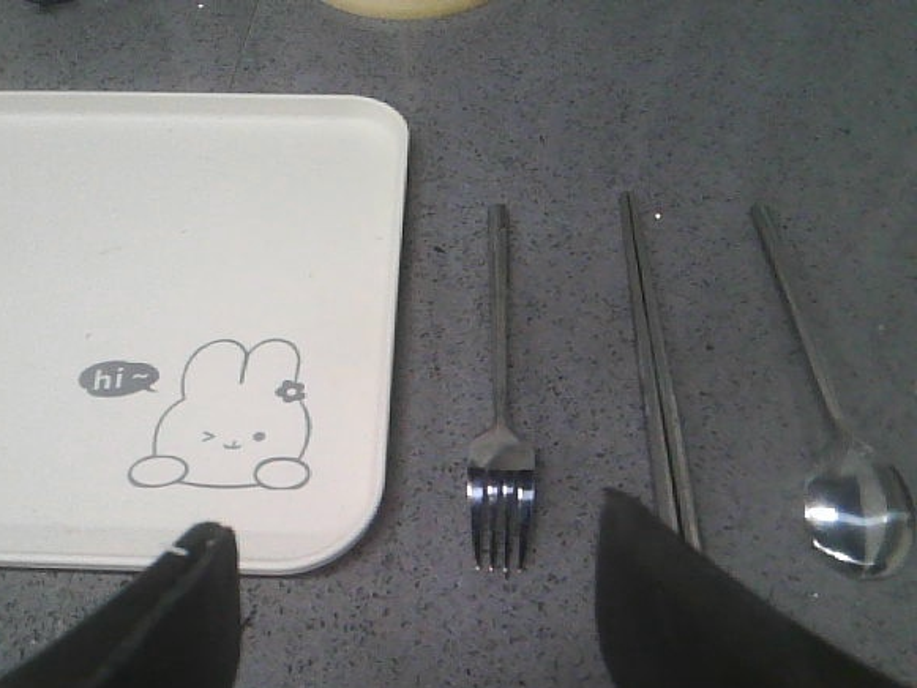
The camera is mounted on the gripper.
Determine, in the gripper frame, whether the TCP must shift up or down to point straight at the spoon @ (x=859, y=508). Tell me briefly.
You'd move down.
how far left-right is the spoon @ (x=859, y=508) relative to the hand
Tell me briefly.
Estimate: 15.3 cm right.
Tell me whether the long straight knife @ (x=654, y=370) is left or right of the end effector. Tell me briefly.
Right, I think.
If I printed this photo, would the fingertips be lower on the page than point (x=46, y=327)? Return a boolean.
True.
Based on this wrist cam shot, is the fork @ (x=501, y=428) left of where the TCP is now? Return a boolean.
false
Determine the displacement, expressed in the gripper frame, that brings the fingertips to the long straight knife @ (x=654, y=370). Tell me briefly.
Go 9.4 cm right, 4.2 cm down and 19.3 cm forward.
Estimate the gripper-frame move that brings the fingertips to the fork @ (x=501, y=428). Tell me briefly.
Move 3.2 cm right, 5.7 cm down and 17.1 cm forward.
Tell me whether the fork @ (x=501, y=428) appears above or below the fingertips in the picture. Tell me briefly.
The fork @ (x=501, y=428) appears above the fingertips in the picture.
